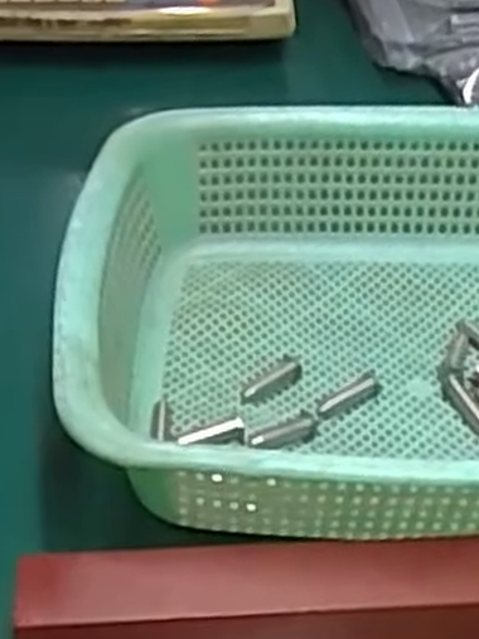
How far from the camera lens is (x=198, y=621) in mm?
330

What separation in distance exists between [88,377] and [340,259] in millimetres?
196

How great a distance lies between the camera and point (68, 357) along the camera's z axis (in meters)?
0.353

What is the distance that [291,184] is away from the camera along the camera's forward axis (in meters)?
0.497

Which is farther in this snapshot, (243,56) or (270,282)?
(243,56)

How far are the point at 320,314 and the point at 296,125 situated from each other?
9.2 cm

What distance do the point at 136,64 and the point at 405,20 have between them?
0.597ft

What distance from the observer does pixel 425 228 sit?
0.512m

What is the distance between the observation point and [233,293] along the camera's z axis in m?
0.490

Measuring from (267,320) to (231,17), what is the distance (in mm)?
266

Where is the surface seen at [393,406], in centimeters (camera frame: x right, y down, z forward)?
(6.8, 3.8, 45.0)

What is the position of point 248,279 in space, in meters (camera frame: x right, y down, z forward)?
(0.005, -0.020, 0.497)

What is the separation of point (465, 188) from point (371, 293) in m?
0.071

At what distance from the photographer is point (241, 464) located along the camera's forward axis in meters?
0.326

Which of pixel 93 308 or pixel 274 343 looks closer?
pixel 93 308

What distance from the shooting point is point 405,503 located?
35.6 cm

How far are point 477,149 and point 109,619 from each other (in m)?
0.286

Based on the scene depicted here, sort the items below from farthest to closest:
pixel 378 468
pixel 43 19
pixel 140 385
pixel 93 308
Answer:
pixel 43 19 > pixel 140 385 > pixel 93 308 > pixel 378 468

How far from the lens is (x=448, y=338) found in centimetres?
47.9

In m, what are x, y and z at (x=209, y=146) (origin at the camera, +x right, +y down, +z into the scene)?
(-0.014, -0.084, 0.479)

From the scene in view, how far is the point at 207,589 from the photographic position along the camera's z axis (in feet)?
1.101

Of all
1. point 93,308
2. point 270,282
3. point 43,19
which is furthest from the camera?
point 43,19
